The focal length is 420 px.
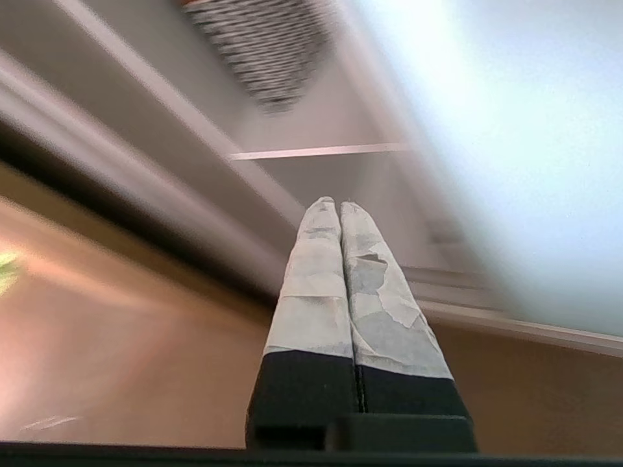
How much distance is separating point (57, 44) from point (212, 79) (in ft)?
0.715

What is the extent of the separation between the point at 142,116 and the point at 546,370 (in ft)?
2.797

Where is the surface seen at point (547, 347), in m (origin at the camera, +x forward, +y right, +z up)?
(0.838, 0.467, -0.227)

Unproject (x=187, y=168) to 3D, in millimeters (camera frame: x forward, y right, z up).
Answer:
(645, -194, 100)

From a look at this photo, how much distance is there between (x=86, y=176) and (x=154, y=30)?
0.852 ft

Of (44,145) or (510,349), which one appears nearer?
(44,145)

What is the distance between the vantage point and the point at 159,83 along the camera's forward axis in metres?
0.591

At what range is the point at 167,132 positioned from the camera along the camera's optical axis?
2.024ft

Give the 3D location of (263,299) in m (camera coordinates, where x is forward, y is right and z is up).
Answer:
(1.024, -0.118, -0.164)

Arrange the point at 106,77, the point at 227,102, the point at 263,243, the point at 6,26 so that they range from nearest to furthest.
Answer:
the point at 6,26
the point at 106,77
the point at 227,102
the point at 263,243

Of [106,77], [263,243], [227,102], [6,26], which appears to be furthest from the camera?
[263,243]

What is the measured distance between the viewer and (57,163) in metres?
0.650

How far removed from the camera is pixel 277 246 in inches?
32.25

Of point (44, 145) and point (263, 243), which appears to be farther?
point (263, 243)

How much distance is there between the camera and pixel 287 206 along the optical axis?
843mm

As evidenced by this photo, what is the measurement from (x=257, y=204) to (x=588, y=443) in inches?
28.35

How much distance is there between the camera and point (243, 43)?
0.604 meters

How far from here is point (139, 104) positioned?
0.579 metres

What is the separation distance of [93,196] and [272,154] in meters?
0.322

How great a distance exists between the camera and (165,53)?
59.2cm

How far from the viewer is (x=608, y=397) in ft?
2.467

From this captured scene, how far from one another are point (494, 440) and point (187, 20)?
906mm
